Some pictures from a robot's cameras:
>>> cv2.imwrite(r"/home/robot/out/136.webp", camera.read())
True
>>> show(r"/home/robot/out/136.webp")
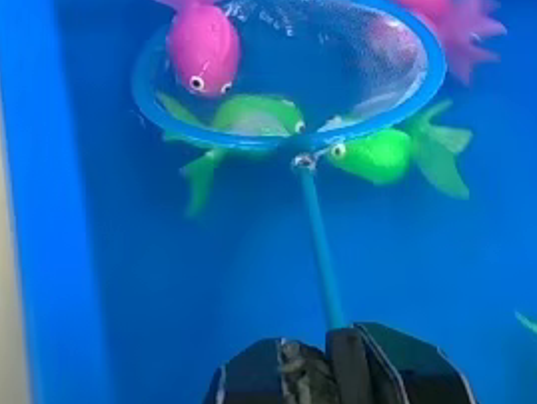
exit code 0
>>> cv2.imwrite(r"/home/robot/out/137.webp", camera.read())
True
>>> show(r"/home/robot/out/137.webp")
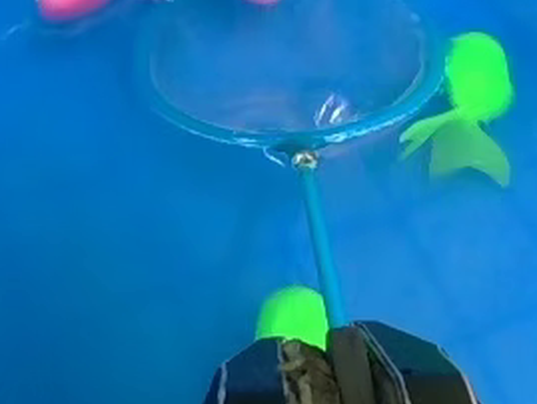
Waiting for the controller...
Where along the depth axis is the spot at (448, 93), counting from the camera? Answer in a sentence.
The spot at (448, 93) appears at a camera distance of 18.5 centimeters.
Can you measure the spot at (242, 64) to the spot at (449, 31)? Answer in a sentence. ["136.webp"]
The distance from the spot at (242, 64) to the spot at (449, 31) is 6.7 centimeters.
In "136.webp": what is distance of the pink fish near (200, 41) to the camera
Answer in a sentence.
The photo places the pink fish near (200, 41) at a depth of 18.6 centimeters.
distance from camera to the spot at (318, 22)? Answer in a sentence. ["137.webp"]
The estimated depth of the spot at (318, 22) from the camera is 19.4 centimeters.
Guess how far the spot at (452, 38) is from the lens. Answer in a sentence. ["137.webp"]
Relative to the camera, the spot at (452, 38) sits at a depth of 19.3 centimeters.
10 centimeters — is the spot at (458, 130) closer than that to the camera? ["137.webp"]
No.
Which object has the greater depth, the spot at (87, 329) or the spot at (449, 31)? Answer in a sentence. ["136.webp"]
Checking the spot at (87, 329) against the spot at (449, 31), the farther from the camera turns out to be the spot at (449, 31).
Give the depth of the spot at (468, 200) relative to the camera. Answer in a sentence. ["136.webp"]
As far as I can tell, the spot at (468, 200) is 20.7 centimeters from the camera.
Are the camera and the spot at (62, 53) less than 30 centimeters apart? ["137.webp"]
Yes.
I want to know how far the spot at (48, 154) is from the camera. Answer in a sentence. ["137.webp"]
The distance from the camera to the spot at (48, 154) is 17.4 centimeters.
